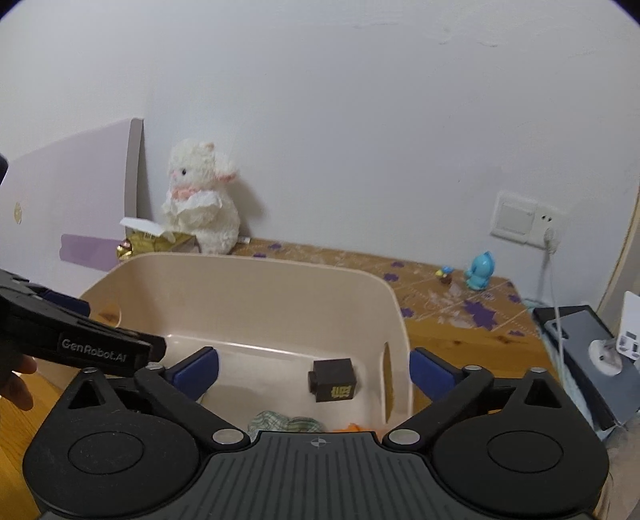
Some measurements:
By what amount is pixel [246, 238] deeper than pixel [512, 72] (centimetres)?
Roughly 28.2 cm.
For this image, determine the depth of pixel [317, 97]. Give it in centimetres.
Roughly 46.9 cm.
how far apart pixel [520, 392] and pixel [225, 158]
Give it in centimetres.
Roughly 53.9 cm.
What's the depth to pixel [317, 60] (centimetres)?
Roughly 43.2 cm.
